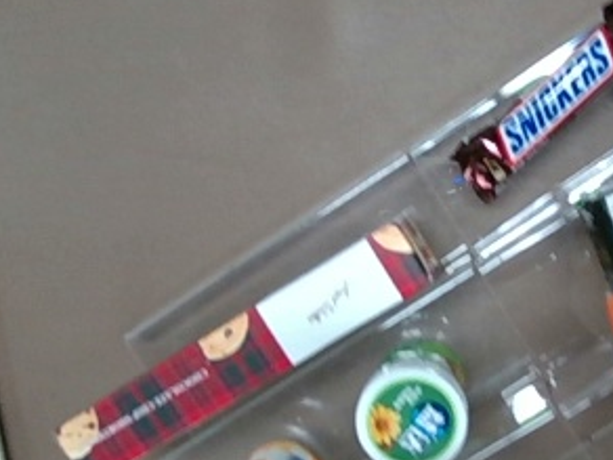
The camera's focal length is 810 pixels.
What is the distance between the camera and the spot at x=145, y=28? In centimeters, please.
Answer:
58.8 centimeters
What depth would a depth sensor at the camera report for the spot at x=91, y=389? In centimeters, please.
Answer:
60.7 centimeters
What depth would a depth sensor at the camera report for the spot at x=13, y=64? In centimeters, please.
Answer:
60.8 centimeters
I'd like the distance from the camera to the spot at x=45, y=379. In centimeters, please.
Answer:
61.4 centimeters
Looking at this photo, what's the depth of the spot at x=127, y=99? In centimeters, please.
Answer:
59.3 centimeters
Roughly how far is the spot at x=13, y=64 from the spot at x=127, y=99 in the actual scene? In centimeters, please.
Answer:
8.3 centimeters
